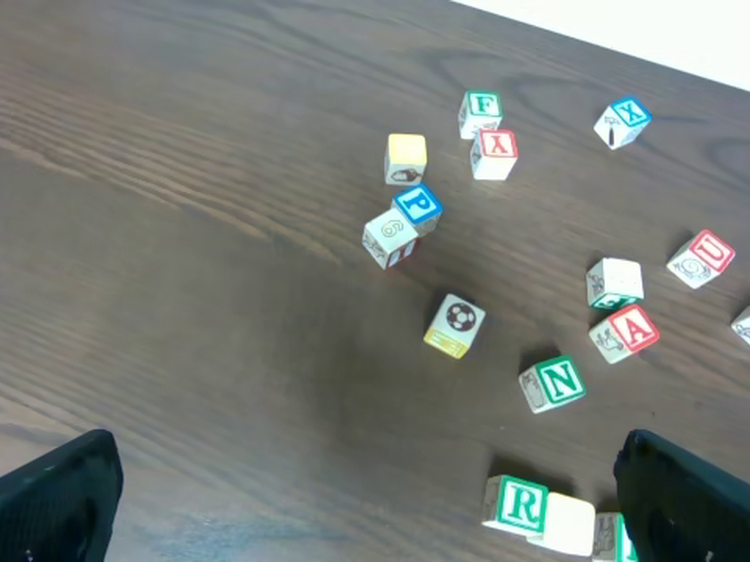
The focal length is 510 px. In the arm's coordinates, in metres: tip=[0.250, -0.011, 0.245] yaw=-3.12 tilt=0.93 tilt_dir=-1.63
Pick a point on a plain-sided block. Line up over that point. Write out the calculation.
Plain-sided block: pixel (452, 330)
Spot straight below the gripper: (315, 512)
Error right in the image ≈ 0.088 m
Error up in the image ≈ 0.115 m
Image right, in the arm's axes = (cos(yaw), sin(yaw)) = (cos(-3.12), sin(-3.12)) = (-1.000, -0.022)
Image up, in the arm's axes = (-sin(yaw), cos(yaw)) = (0.022, -1.000)
Move = error right * image right + error up * image up = 0.088 * (-1.000, -0.022) + 0.115 * (0.022, -1.000) = (-0.085, -0.117) m
New position = tip + move = (0.250, -0.011) + (-0.085, -0.117) = (0.165, -0.128) m
Length of the move = sqrt((-0.085)^2 + (-0.117)^2) = 0.145 m
Lined up already (within 0.02 m)? 0.145 >= 0.02, so no
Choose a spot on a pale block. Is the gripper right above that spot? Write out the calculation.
Pale block: pixel (699, 263)
Spot straight below the gripper: (315, 512)
Error right in the image ≈ 0.294 m
Error up in the image ≈ 0.183 m
Image right, in the arm's axes = (cos(yaw), sin(yaw)) = (cos(-3.12), sin(-3.12)) = (-1.000, -0.022)
Image up, in the arm's axes = (-sin(yaw), cos(yaw)) = (0.022, -1.000)
Move = error right * image right + error up * image up = 0.294 * (-1.000, -0.022) + 0.183 * (0.022, -1.000) = (-0.290, -0.189) m
New position = tip + move = (0.250, -0.011) + (-0.290, -0.189) = (-0.040, -0.200) m
Length of the move = sqrt((-0.290)^2 + (-0.189)^2) = 0.346 m
Lined up (within 0.02 m)? 0.346 >= 0.02, so no
